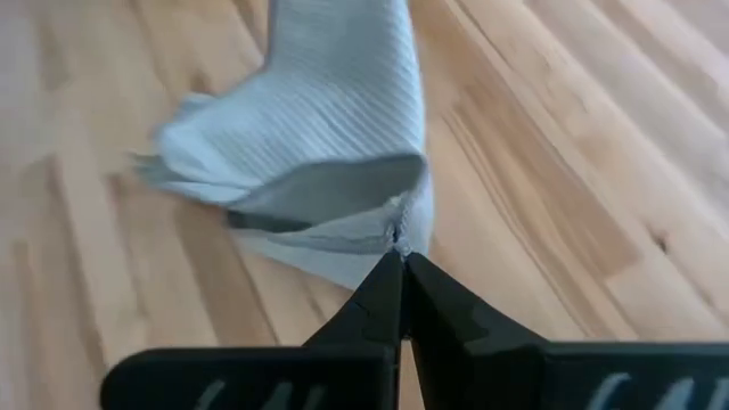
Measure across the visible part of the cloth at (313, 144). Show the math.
Real span ≈ 21.8 cm
Opposite edges: (155, 144), (424, 144)
Span in pixels = 424 - 155 = 269 px
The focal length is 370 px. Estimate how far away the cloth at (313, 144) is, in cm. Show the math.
Distance = focal length · real span / span in pixels = 370 · 21.8 / 269 = 30.0 cm
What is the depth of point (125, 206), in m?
0.32
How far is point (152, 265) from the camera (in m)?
0.30
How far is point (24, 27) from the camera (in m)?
0.41
